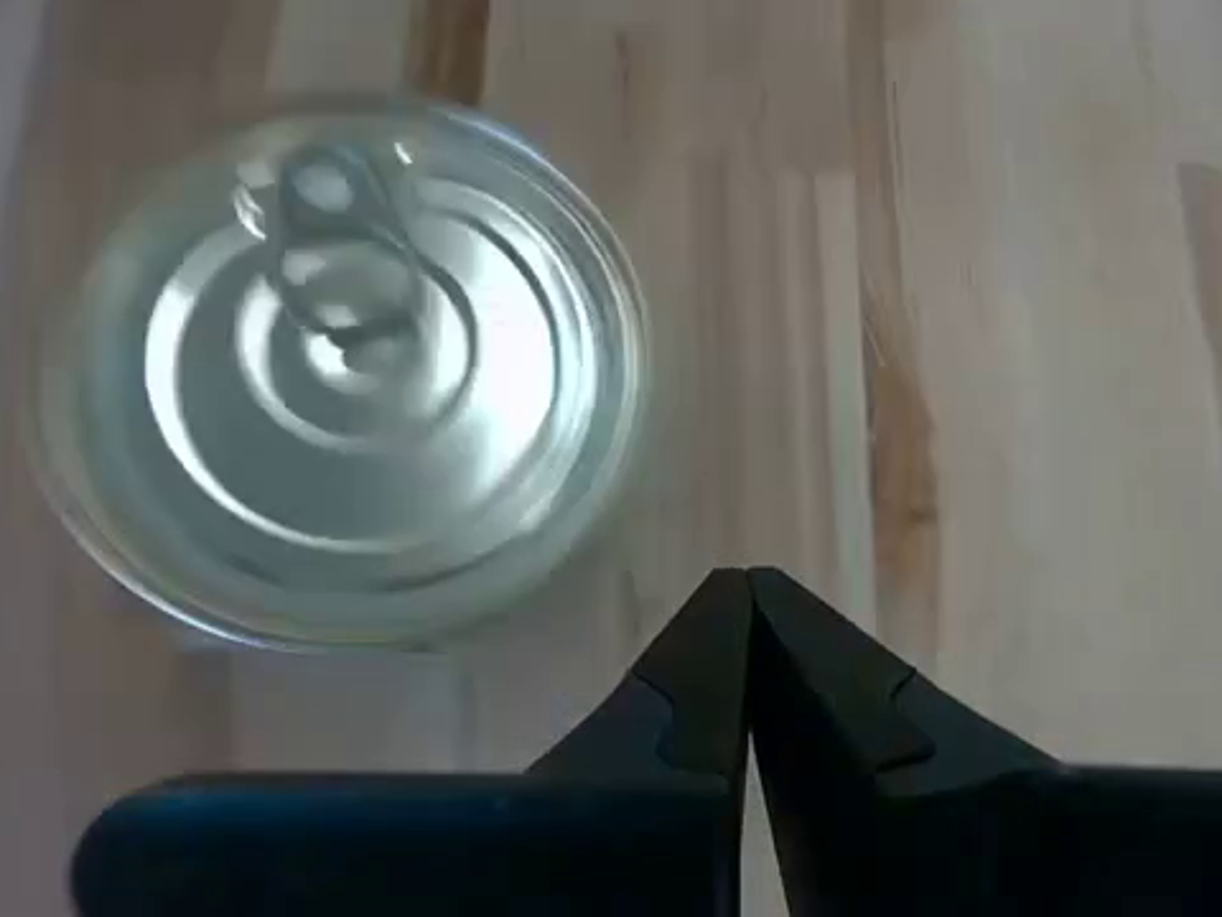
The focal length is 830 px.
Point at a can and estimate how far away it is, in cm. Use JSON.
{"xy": [342, 411], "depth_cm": 16.0}
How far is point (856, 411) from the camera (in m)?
0.183
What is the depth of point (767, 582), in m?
0.102
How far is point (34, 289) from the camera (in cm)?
15.4
